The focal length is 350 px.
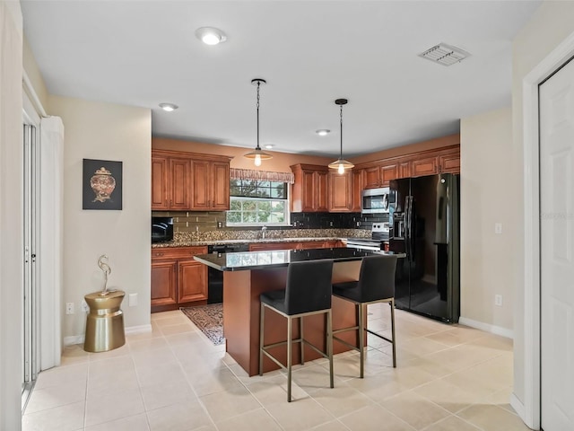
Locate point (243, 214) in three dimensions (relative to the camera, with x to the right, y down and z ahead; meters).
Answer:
(-0.77, -0.02, 6.16)

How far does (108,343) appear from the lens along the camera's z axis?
327 centimetres

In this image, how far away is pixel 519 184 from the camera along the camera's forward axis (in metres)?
2.27

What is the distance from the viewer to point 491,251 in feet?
12.7

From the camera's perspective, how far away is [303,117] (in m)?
4.18

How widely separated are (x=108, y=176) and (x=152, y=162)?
4.27ft

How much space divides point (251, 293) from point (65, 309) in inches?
77.9

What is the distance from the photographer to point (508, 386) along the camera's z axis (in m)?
2.59

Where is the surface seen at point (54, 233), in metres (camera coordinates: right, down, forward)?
(-2.00, 0.15, 2.99)

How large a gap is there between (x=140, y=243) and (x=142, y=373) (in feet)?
4.66

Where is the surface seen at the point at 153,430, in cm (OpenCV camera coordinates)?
(-79, 127, 206)

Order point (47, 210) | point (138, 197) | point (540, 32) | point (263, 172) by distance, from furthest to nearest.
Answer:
point (263, 172)
point (138, 197)
point (47, 210)
point (540, 32)

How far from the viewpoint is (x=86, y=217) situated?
11.5ft

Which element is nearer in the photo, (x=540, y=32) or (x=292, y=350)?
(x=540, y=32)

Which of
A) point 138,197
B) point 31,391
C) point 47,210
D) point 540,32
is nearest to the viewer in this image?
point 540,32

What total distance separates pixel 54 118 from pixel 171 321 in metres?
2.51

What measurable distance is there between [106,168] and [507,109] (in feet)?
14.0

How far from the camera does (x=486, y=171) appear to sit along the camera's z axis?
389cm

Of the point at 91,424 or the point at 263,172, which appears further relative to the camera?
the point at 263,172

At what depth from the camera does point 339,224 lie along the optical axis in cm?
710

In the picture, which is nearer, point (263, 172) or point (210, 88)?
point (210, 88)

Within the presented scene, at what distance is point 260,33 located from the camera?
2283 millimetres

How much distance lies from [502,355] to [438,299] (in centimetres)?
107
